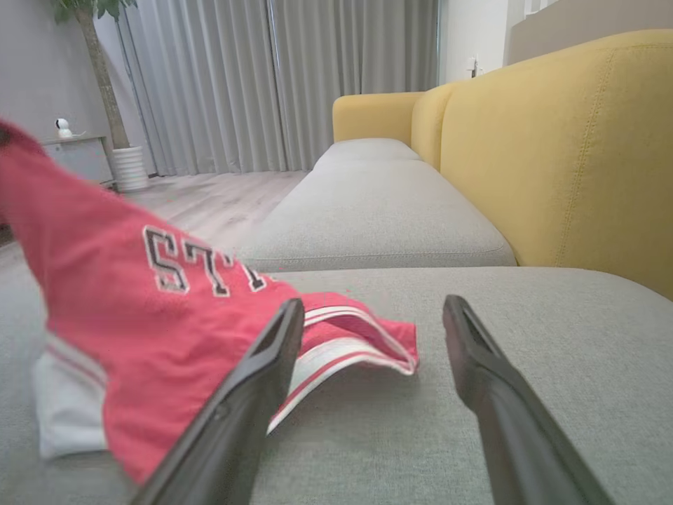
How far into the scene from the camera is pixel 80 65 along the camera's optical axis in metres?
3.041

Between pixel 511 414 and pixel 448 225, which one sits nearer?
pixel 511 414

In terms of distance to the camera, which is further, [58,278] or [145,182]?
[145,182]

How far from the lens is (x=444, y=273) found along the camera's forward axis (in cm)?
44.1

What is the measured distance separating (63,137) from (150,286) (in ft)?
9.412

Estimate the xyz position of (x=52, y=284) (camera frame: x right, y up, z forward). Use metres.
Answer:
(-0.204, -0.023, 0.261)

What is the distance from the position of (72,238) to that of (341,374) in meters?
0.226

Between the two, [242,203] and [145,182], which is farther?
[145,182]

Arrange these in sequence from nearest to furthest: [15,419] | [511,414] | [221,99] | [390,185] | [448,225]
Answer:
[511,414] → [15,419] → [448,225] → [390,185] → [221,99]

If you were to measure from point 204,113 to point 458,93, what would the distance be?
317.2 centimetres

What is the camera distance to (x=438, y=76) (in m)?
3.288

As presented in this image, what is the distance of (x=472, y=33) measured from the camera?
6.952 feet

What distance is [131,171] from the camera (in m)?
3.194

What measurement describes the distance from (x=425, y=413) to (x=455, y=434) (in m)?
0.024

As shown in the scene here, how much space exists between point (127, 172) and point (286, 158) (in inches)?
57.79

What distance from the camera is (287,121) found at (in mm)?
3708

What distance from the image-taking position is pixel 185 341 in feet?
0.815

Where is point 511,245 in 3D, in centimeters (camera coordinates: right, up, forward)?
(35.5, 1.6, 67.3)

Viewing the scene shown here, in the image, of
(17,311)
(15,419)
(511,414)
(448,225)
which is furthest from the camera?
(448,225)

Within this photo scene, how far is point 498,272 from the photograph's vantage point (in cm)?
44.2

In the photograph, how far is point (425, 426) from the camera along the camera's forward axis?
0.705ft

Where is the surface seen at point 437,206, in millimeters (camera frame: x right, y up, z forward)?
(231, 105, 783)

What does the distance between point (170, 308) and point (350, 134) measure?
2738 millimetres
